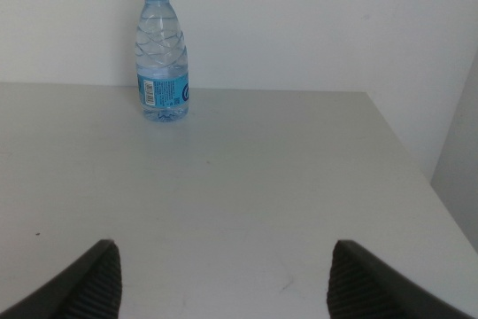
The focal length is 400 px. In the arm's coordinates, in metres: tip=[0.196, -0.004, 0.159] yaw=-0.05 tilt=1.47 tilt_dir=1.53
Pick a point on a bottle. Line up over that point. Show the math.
Bottle: at (161, 52)
Going straight down, the gripper lands: below the picture
Gap right in the picture ≈ -0.061 m
Gap up in the picture ≈ 0.403 m
Picture right, in the arm's axes = (cos(yaw), sin(yaw)) = (cos(-0.05), sin(-0.05)) = (0.999, -0.050)
Picture up, in the arm's axes = (-sin(yaw), cos(yaw)) = (0.050, 0.999)
Move = gap right · picture right + gap up · picture up = -0.061 · (0.999, -0.050) + 0.403 · (0.050, 0.999) = (-0.041, 0.406) m
Goal = tip + move = (0.196, -0.004) + (-0.041, 0.406) = (0.155, 0.402) m
Distance to move = √((-0.041)² + 0.406²) = 0.408 m
Lined up before moving (within 0.02 m)? 0.408 ≥ 0.02, so no
